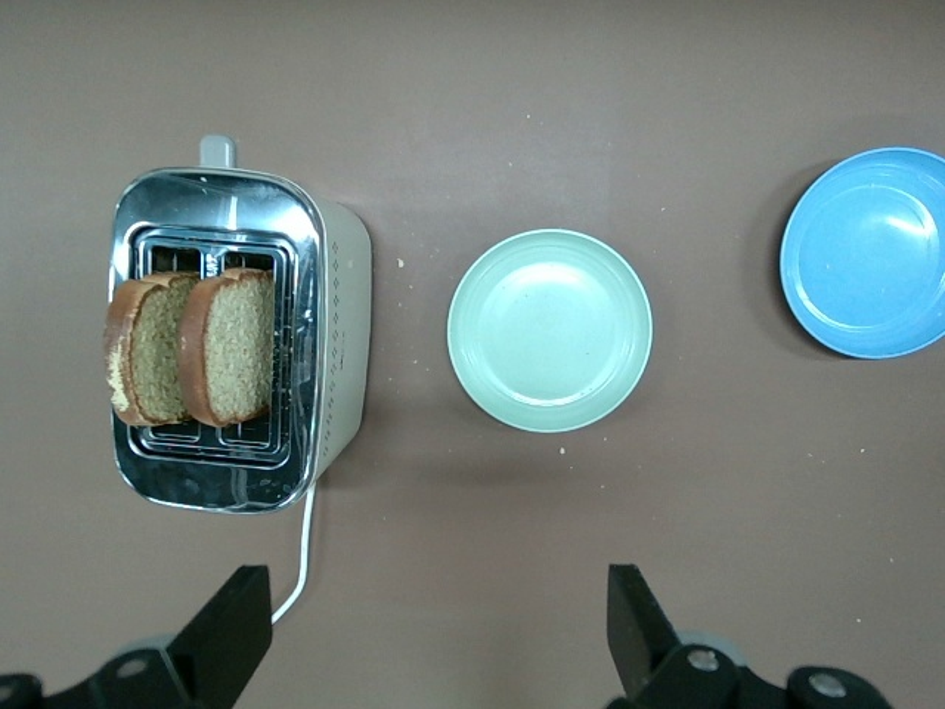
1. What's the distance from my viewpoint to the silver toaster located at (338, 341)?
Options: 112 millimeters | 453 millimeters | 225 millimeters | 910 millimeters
453 millimeters
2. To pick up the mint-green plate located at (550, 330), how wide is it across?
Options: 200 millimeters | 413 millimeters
200 millimeters
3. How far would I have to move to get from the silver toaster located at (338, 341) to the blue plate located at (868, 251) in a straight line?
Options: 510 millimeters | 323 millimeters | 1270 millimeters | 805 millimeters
510 millimeters
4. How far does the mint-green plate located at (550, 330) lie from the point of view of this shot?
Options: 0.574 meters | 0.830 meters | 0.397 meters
0.574 meters
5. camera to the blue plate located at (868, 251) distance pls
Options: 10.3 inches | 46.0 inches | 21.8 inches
21.8 inches
